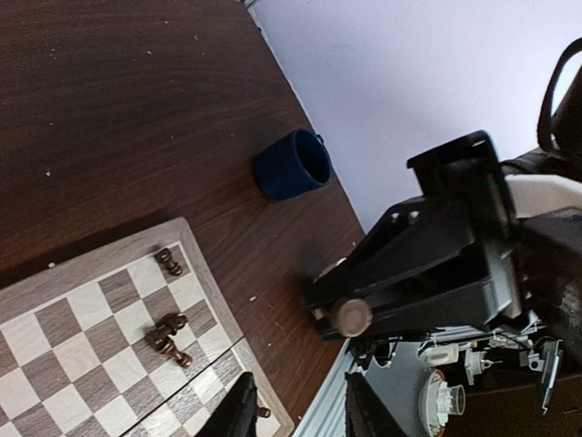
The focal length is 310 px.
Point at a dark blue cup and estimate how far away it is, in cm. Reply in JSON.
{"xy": [294, 167], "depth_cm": 39.6}
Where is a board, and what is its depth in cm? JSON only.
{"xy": [82, 373], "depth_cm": 17.7}
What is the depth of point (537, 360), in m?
0.67
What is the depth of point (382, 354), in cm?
57.0
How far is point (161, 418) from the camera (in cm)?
21.3
